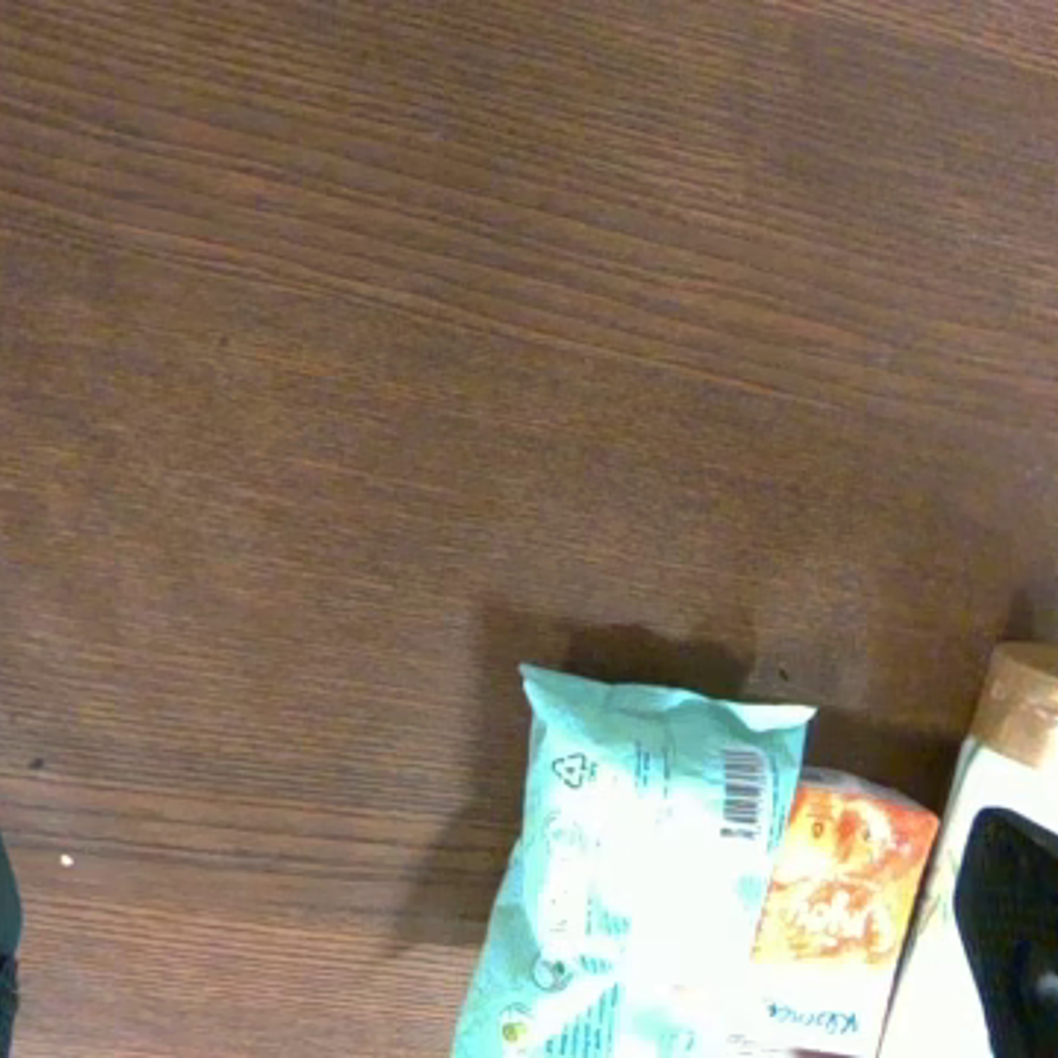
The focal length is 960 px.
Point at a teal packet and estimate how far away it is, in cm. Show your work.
Location: (662, 765)
Edge pixels: (511, 860), (760, 905)
Apparent size = sqrt((760 - 511)^2 + (905 - 860)^2) = 253 px
True size ≈ 6.8 cm
Depth = focal length * true size / apparent size = 960 * 6.8 / 253 = 25.8 cm
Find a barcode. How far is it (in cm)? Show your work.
Location: (742, 762)
Edge pixels: (745, 750), (745, 839)
Apparent size = 839 - 750 = 89 px
True size ≈ 2.3 cm
Depth = focal length * true size / apparent size = 960 * 2.3 / 89 = 24.8 cm
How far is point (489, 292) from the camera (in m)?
0.264
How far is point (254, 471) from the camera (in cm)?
26.1
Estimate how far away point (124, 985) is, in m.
0.271
